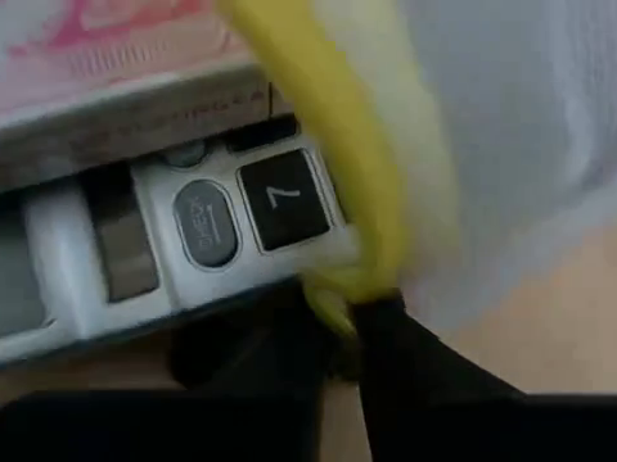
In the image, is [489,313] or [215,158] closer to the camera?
[215,158]

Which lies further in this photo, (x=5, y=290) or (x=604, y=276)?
(x=604, y=276)

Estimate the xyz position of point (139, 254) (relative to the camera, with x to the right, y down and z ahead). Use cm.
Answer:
(-3.5, 0.5, 8.5)

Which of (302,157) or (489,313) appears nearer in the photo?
(302,157)

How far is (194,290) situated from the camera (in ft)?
0.282

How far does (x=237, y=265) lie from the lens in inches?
3.48

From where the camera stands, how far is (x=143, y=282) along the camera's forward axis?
8.4 cm

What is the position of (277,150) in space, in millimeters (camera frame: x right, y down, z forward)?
(-7, -18, 94)

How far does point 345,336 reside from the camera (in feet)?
0.299

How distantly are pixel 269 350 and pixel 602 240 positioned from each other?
0.466 feet

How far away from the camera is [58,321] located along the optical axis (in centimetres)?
8.0

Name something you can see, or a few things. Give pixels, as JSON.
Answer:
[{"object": "white box", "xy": [115, 118]}]

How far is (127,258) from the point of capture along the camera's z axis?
85mm

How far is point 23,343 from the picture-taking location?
0.078 m

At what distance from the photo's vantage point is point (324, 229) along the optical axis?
94 mm

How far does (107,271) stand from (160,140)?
0.028m

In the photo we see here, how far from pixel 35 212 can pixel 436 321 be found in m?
0.112

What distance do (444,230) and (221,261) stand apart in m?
0.077
